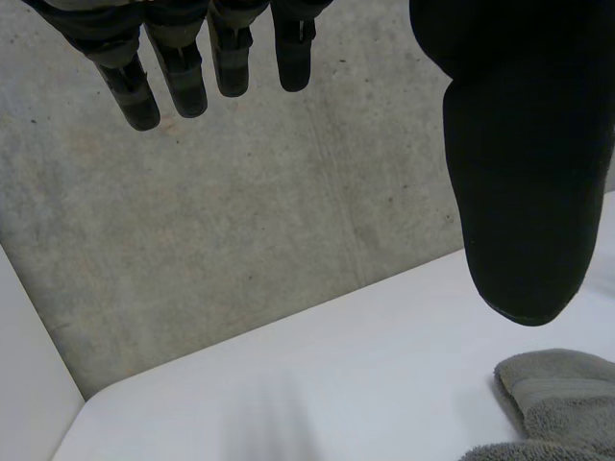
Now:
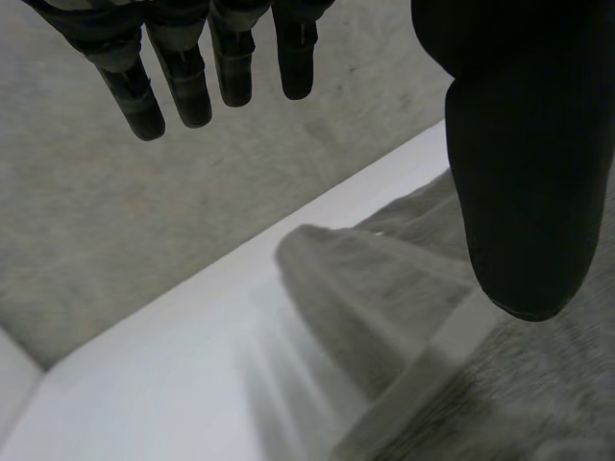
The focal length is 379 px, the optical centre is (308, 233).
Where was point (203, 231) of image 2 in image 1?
[244, 303]
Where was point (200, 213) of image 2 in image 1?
[245, 287]
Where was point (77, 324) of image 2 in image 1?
[120, 361]
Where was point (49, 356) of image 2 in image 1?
[92, 385]
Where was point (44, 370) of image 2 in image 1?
[84, 396]
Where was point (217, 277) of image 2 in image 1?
[249, 352]
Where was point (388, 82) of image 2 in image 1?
[437, 201]
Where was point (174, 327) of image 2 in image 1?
[205, 399]
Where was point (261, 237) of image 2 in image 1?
[294, 320]
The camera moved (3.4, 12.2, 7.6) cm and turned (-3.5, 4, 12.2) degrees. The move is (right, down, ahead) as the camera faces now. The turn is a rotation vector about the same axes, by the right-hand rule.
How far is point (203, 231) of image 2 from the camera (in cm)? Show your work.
Match in image 1: (244, 303)
Lens distortion: small
With the camera's turn undone = (244, 303) rotated by (3.5, -4, -12.2) degrees = (231, 295)
Shift in y = 295 - 231 = 64 px
Pixels from centre = 295 - 233 = 62 px
Depth = (focal length * move down - pixels from centre * move ahead) / shift = (379 * 12.2 - 62 * 7.6) / 64 = (4623.8 - 471.2) / 64 = 4152.6 / 64 = 64.9 cm
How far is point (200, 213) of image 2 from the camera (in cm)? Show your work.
Match in image 1: (245, 287)
Lens distortion: small
With the camera's turn undone = (245, 287) rotated by (3.5, -4, -12.2) degrees = (229, 279)
Shift in y = 279 - 213 = 66 px
Pixels from centre = 279 - 233 = 46 px
Depth = (focal length * move down - pixels from centre * move ahead) / shift = (379 * 12.2 - 46 * 7.6) / 66 = (4623.8 - 349.6) / 66 = 4274.2 / 66 = 64.8 cm
